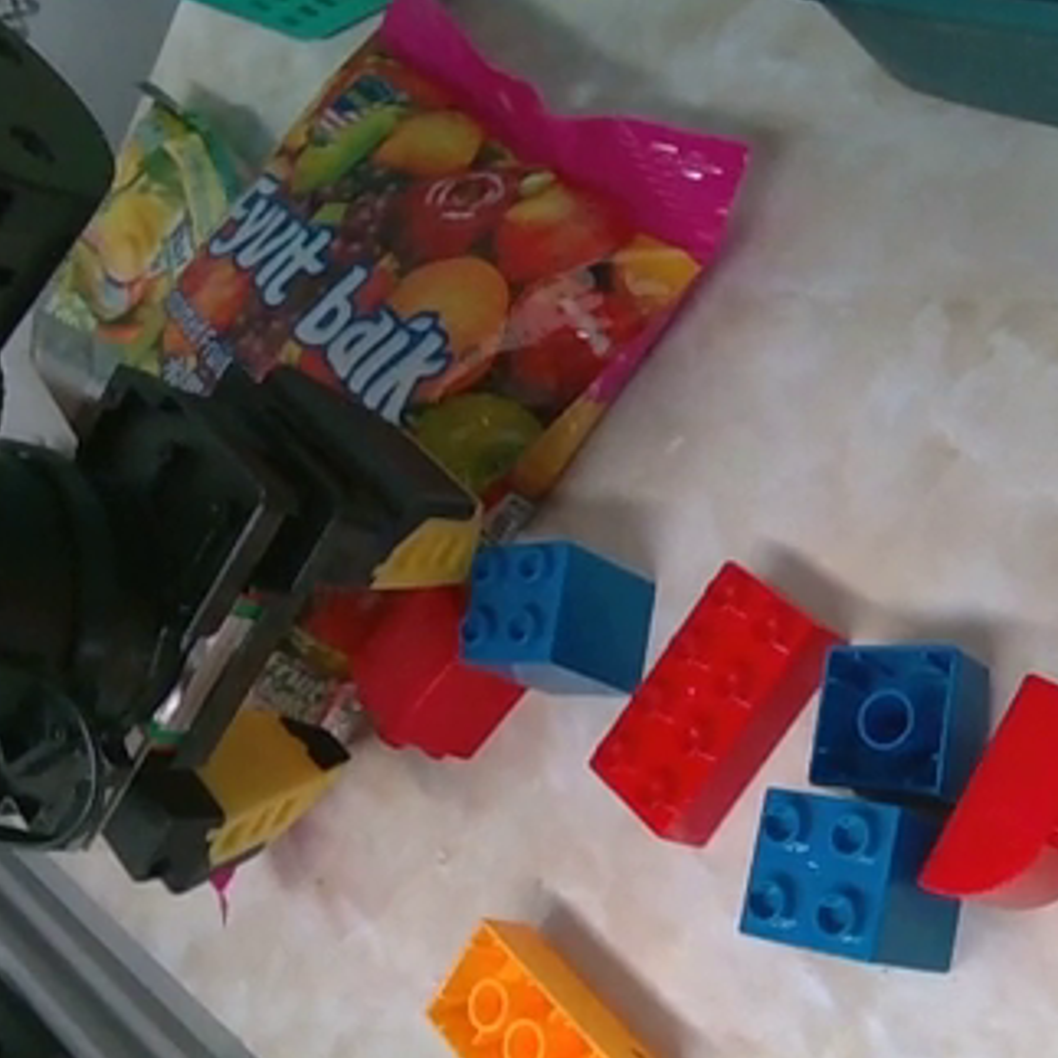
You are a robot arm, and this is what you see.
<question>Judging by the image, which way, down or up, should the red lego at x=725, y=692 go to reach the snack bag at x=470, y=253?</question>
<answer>Up.</answer>
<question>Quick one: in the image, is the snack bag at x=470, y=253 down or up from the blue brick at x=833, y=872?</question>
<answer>Up.</answer>
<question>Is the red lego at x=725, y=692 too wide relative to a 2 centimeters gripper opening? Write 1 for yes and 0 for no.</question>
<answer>1</answer>
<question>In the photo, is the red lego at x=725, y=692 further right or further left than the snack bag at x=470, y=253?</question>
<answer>Right.</answer>
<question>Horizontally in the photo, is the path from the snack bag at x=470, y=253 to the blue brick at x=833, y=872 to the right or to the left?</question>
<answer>Right.</answer>
